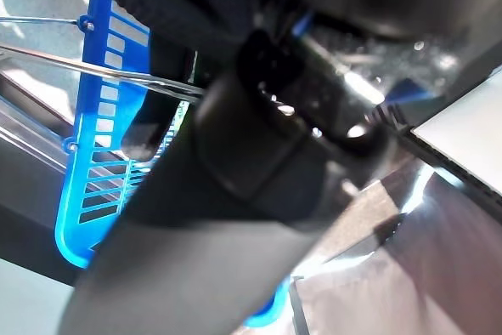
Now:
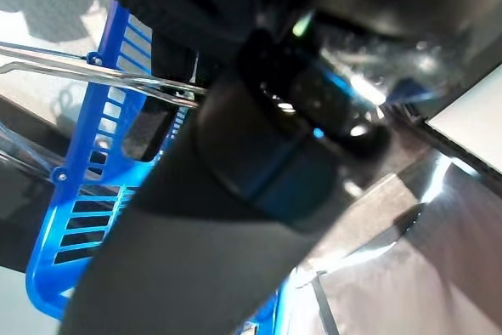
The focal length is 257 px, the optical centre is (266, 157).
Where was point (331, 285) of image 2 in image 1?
[307, 290]
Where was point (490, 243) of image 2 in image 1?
[466, 254]
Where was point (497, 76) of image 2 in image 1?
[481, 92]
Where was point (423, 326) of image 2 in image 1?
out of view
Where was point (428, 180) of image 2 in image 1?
[410, 190]
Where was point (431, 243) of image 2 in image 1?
[408, 253]
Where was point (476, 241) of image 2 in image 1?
[452, 252]
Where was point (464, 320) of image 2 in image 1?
[437, 331]
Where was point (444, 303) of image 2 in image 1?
[418, 313]
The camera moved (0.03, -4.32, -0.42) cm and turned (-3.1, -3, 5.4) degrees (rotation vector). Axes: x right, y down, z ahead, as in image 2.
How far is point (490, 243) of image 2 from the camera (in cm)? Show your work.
Match in image 1: (466, 254)
Lens distortion: small
Without the rotation = (466, 254) rotated by (3.1, 3, -5.4) degrees = (493, 222)
Shift in y = 222 - 243 = -21 px
Pixels from centre = 222 - 157 = 65 px
Depth = (focal length * move down - pixels from centre * move ahead) / shift = (257 * (-4.32) - 65 * (-0.42)) / (-21) = (-1110.24 - (-27.3)) / (-21) = -1082.94 / (-21) = 51.6 cm
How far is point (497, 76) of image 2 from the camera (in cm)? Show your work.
Match in image 1: (481, 92)
Lens distortion: small
Without the rotation = (481, 92) rotated by (3.1, 3, -5.4) degrees = (501, 51)
Shift in y = 51 - 76 = -25 px
Pixels from centre = 51 - 157 = -106 px
Depth = (focal length * move down - pixels from centre * move ahead) / shift = (257 * (-4.32) - (-106) * (-0.42)) / (-25) = (-1110.24 - 44.52) / (-25) = -1154.76 / (-25) = 46.2 cm
